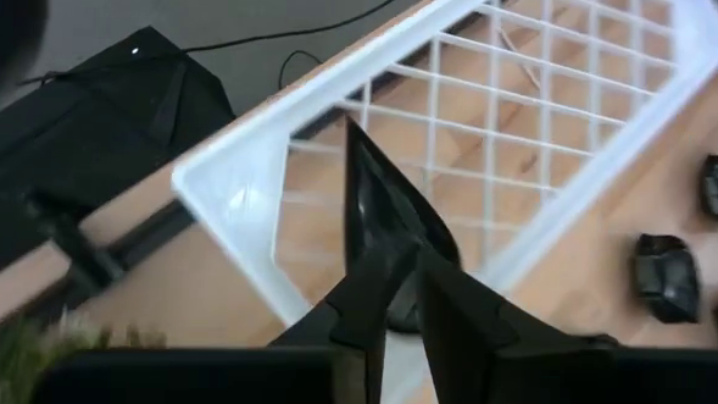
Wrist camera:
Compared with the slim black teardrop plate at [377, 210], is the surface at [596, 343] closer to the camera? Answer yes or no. No
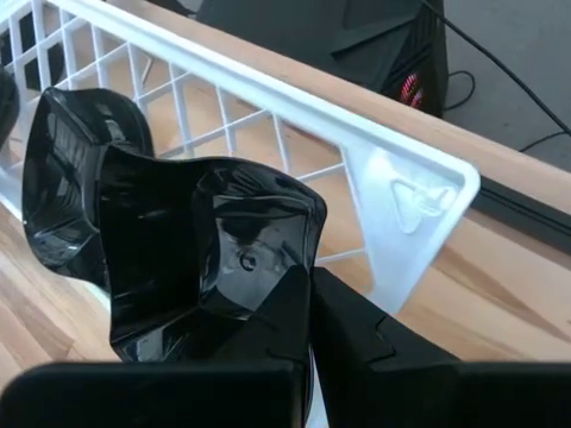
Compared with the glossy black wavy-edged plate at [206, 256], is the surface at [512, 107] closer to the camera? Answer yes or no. No
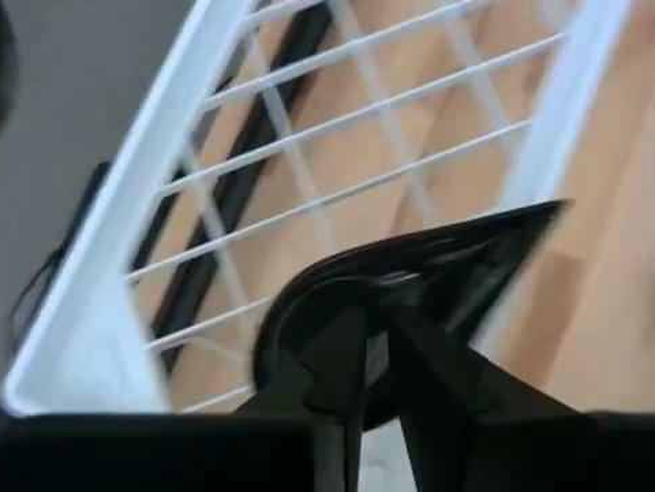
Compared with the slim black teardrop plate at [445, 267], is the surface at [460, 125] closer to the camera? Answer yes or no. No
